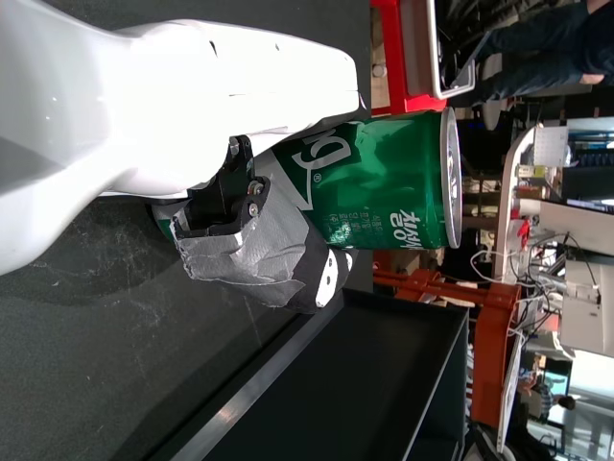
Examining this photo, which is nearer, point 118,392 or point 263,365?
point 118,392

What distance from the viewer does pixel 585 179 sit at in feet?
6.671

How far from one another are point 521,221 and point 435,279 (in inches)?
16.30

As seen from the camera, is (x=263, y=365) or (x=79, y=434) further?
(x=263, y=365)

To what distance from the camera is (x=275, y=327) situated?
28.3 cm

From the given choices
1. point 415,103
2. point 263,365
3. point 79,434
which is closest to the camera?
point 79,434

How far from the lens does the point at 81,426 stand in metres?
0.169

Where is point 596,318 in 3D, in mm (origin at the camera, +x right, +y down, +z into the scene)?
(1049, 325, 1402)

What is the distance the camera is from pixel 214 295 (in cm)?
23.2

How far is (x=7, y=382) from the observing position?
146mm

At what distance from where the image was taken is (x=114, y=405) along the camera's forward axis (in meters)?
0.182

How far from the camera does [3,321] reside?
144mm

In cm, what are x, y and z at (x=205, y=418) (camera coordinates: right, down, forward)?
(-6.3, 10.7, 21.6)

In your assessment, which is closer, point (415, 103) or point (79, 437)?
point (79, 437)

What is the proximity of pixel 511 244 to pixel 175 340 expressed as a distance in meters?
1.488

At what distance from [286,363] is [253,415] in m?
0.047

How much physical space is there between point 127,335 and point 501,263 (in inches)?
57.21

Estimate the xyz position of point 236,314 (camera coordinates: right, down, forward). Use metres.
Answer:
(-0.052, 0.055, 0.249)

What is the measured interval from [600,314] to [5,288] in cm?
176.2

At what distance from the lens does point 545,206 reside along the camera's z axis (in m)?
1.347

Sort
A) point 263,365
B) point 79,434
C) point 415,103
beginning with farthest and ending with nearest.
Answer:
point 415,103 > point 263,365 > point 79,434

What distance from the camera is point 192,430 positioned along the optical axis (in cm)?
20.8

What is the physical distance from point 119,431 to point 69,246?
0.311 ft
